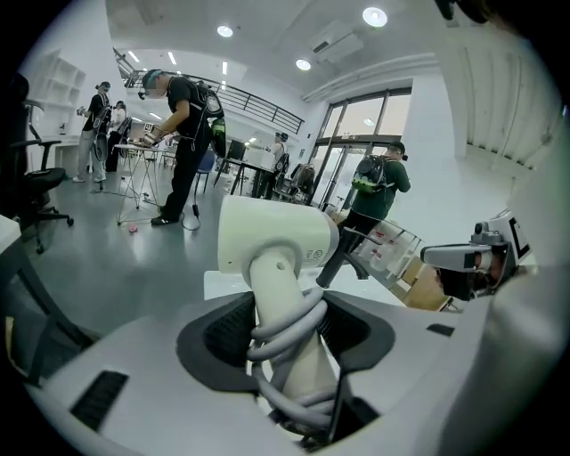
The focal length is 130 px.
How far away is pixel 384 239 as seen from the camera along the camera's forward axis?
6.028 ft

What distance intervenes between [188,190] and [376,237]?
2.58m

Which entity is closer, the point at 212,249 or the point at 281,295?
the point at 281,295

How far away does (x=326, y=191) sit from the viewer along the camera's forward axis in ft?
13.18

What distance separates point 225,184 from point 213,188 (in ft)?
2.44

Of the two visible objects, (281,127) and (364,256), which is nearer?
(364,256)

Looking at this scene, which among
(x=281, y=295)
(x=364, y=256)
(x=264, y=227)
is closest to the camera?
(x=281, y=295)

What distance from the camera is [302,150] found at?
4.92 meters

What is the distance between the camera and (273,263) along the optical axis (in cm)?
9.8

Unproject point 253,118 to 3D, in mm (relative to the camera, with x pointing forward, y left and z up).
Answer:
(4227, 1203, 4170)

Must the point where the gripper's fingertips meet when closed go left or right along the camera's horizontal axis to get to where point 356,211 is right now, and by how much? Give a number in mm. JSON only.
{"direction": "right", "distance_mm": 830}

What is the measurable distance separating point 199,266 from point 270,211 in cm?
94.6

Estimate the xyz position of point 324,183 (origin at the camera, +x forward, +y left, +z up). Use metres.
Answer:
(4.214, -1.306, 1.491)

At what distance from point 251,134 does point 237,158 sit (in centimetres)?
306.8

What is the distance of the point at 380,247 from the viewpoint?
1810 mm

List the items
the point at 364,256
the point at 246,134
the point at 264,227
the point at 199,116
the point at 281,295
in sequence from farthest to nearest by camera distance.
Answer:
the point at 246,134 > the point at 364,256 > the point at 199,116 > the point at 264,227 > the point at 281,295

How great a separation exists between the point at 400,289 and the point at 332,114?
19.504ft

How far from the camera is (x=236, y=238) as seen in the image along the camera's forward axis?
0.312 feet

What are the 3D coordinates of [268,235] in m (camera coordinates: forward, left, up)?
(0.102, 0.013, -0.006)

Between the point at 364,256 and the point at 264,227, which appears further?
the point at 364,256

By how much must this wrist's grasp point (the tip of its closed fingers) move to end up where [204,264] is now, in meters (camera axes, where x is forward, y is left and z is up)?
(0.730, 0.570, -0.204)

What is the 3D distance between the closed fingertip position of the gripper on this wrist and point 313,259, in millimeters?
33

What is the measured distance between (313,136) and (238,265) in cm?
584.7

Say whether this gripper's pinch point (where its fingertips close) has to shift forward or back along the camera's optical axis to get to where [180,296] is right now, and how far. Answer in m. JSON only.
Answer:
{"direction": "forward", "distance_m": 0.463}

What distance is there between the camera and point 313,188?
445.0 centimetres

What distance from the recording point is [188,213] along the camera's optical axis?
4.403 ft

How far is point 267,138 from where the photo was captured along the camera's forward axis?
5.00 metres
